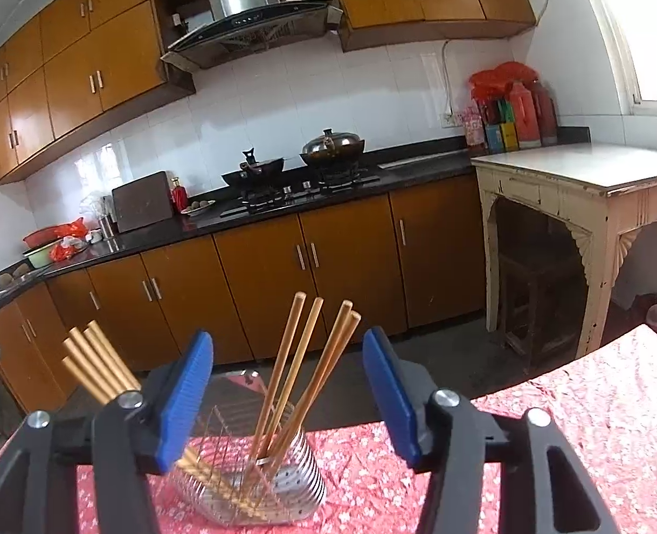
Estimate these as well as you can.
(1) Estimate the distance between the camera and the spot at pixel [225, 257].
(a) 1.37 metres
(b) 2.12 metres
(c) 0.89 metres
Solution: a
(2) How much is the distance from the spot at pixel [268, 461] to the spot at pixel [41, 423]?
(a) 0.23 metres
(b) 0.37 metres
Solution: a
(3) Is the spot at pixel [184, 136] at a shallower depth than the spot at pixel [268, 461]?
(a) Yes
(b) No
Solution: b
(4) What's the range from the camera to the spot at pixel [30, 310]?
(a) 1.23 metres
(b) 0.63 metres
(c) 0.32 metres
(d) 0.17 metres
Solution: a
